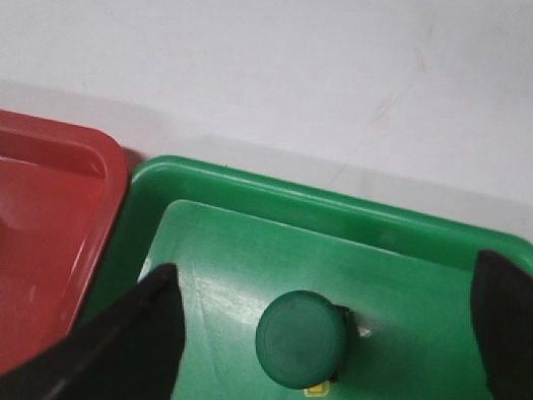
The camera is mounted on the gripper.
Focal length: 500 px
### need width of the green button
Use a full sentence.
The green button is approximately 1.5 in in width.

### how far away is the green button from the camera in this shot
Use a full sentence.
The distance between the camera and the green button comes out to 8.3 in.

